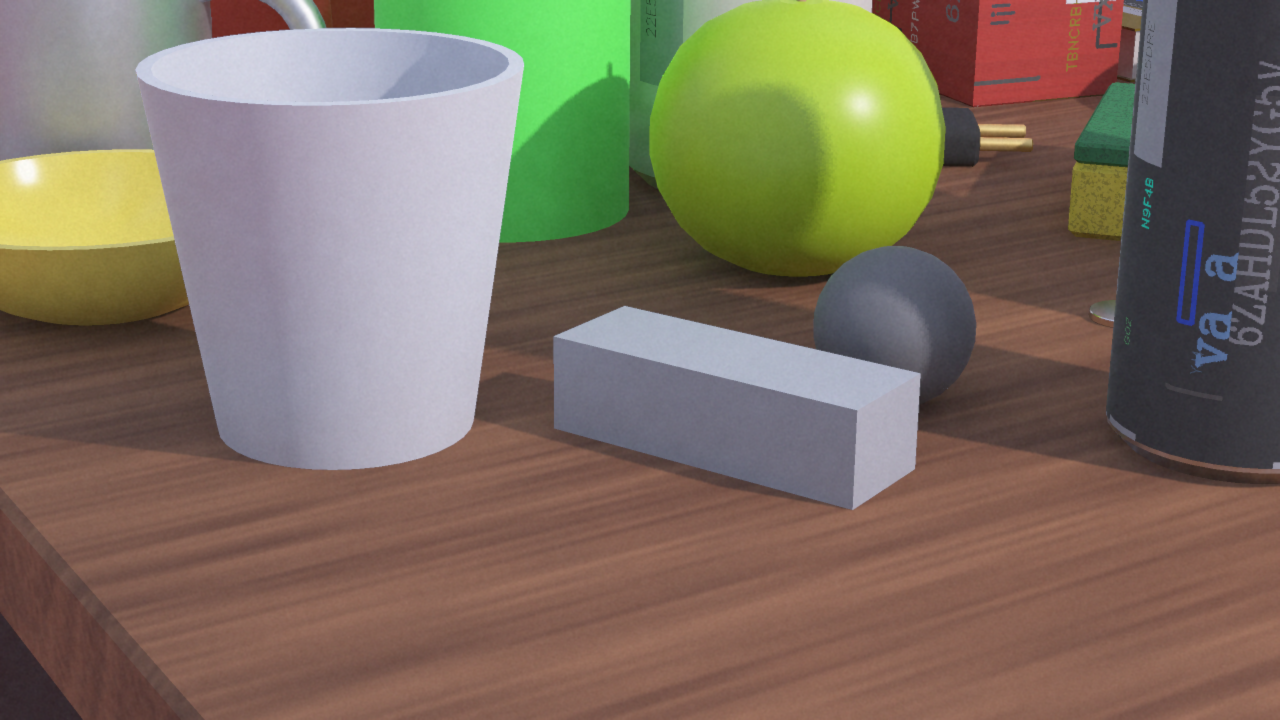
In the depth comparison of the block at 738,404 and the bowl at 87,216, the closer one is the block.
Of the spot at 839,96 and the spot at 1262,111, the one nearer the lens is the spot at 1262,111.
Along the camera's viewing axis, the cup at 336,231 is 396 millimetres out.
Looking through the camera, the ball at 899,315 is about 436 millimetres away.
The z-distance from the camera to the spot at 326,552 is 383 millimetres.
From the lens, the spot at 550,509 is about 403 millimetres away.
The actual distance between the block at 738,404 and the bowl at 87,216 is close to 223 millimetres.
